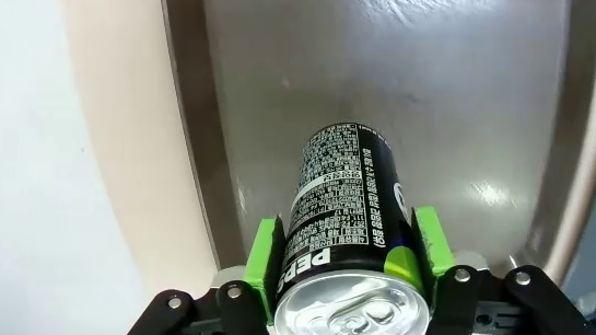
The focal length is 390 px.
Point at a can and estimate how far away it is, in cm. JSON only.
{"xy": [352, 307], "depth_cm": 10.6}
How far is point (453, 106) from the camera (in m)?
0.264
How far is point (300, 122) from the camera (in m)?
0.265
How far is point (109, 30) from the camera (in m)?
0.232
